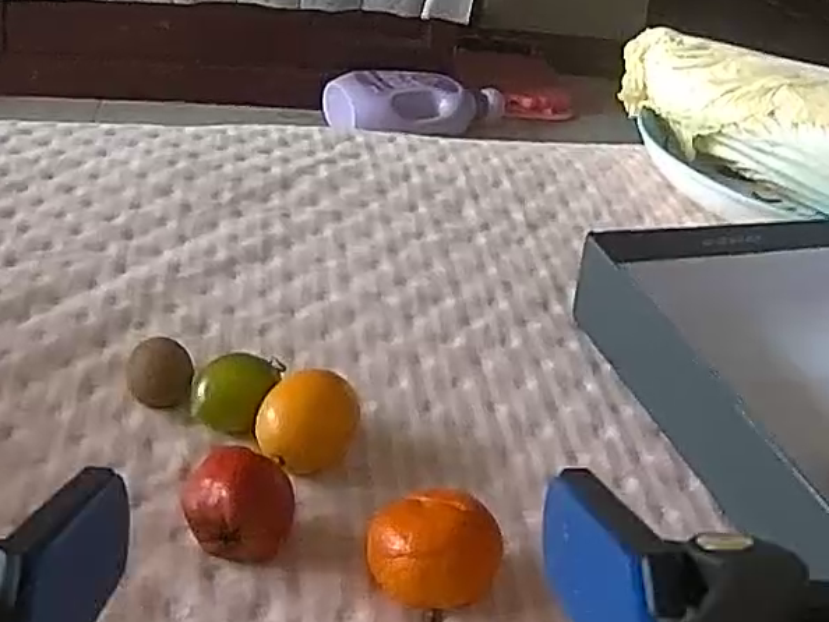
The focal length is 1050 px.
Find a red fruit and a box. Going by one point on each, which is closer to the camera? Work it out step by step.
Red fruit: pixel (237, 504), depth ≈ 29.7 cm
Box: pixel (747, 336), depth ≈ 44.3 cm
Depths: 29.7 < 44.3
Closer: red fruit
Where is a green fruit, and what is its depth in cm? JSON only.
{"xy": [237, 392], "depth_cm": 35.4}
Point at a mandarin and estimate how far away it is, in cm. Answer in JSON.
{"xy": [433, 548], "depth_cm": 28.6}
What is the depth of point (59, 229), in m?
0.48
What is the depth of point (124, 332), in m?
0.41
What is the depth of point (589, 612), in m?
0.12
